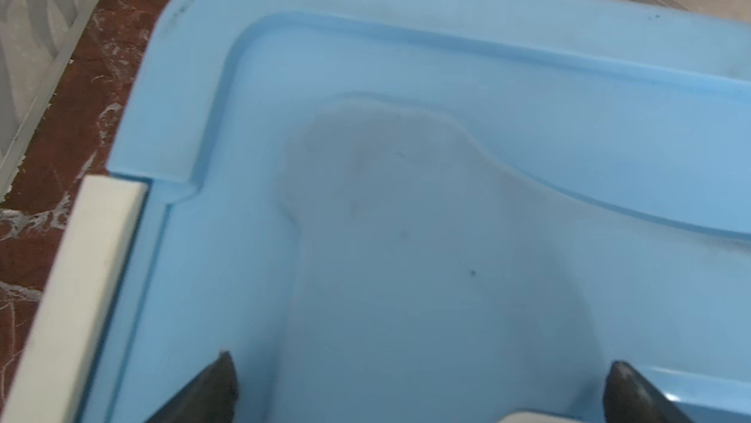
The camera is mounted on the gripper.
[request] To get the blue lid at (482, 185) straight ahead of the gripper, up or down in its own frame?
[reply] Up.
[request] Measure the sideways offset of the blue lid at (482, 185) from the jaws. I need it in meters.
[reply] Right 0.019 m.
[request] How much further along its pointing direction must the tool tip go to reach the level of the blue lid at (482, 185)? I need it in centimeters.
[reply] 3.6 cm.
